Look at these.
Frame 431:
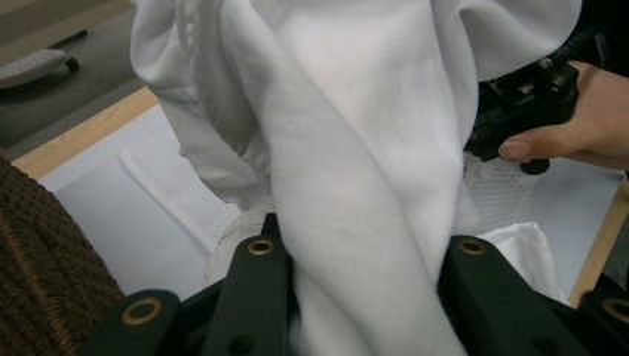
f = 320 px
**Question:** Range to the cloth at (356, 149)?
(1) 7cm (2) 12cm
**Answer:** 1

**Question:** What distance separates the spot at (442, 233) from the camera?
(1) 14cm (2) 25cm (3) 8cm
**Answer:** 3

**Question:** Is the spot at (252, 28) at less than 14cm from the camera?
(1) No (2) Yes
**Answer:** 2

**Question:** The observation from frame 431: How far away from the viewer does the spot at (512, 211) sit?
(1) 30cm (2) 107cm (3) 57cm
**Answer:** 1

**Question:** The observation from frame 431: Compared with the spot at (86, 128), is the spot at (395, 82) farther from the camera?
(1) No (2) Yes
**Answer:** 1

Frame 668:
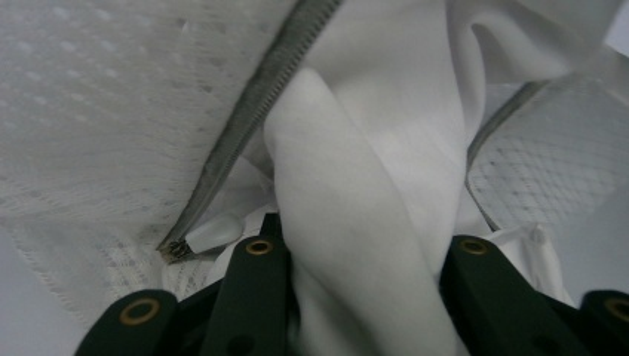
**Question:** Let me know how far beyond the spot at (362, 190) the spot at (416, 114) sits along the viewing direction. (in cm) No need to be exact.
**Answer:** 2cm.

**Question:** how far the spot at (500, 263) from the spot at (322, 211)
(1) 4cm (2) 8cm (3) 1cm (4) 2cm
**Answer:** 1

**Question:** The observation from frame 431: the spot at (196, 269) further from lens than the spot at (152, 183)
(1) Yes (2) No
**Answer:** 2

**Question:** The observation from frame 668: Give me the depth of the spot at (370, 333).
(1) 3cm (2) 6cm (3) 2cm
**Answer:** 2

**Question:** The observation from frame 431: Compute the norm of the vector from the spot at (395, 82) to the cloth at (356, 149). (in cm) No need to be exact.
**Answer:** 3cm.

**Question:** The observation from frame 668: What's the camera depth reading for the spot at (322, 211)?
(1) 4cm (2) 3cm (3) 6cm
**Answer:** 3

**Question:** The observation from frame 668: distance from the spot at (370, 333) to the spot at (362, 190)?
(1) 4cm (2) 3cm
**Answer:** 2

